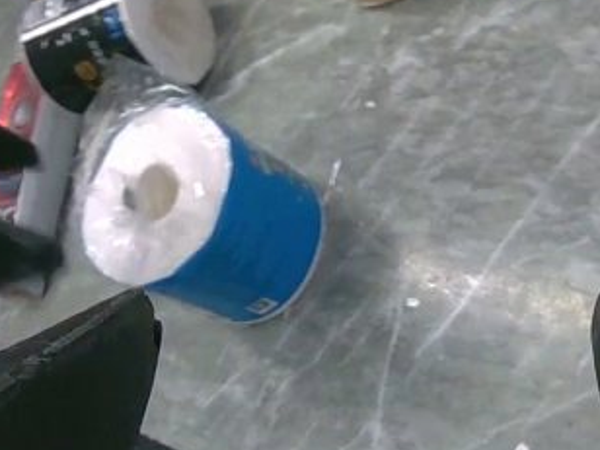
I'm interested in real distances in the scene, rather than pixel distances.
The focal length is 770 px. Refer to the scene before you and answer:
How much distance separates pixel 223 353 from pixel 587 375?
0.786 ft

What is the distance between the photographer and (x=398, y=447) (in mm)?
429

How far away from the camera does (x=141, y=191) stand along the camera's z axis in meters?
0.45

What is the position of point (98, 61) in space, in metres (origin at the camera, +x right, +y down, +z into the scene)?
(-0.139, -0.114, 0.553)

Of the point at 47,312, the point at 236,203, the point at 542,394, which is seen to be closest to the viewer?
the point at 542,394

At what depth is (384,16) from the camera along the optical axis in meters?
0.53

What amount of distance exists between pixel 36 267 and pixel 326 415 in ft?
0.71

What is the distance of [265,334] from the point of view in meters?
0.50

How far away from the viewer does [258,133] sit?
22.01 inches

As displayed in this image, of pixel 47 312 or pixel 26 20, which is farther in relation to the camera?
pixel 47 312

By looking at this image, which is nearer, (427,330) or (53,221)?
(427,330)

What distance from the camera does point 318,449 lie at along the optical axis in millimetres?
456

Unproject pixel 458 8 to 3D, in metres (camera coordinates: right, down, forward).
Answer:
(0.105, -0.144, 0.498)

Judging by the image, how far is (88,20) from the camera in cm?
54.4

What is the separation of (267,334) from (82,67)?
0.23 meters

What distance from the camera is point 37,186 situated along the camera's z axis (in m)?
0.63

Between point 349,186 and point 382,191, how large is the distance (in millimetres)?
26

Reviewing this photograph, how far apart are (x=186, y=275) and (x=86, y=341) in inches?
11.81

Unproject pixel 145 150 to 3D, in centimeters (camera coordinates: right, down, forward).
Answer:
(-8.9, -4.3, 45.9)

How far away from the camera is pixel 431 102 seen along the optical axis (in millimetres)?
487

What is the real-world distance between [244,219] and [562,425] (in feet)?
0.66

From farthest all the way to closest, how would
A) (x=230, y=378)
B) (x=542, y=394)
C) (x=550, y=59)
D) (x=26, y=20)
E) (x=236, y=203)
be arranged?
(x=26, y=20)
(x=230, y=378)
(x=550, y=59)
(x=236, y=203)
(x=542, y=394)
